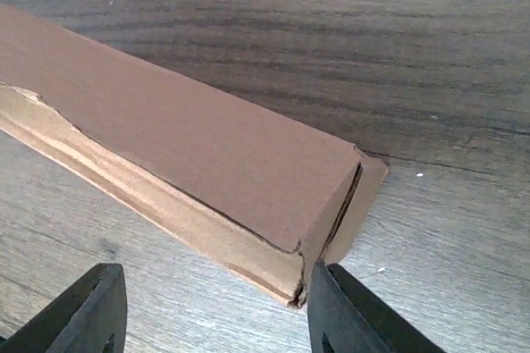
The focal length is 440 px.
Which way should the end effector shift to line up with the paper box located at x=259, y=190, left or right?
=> right
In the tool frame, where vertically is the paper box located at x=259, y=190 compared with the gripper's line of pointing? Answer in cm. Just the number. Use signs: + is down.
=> -0.7
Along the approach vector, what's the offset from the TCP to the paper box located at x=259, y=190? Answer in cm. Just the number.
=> 2.9
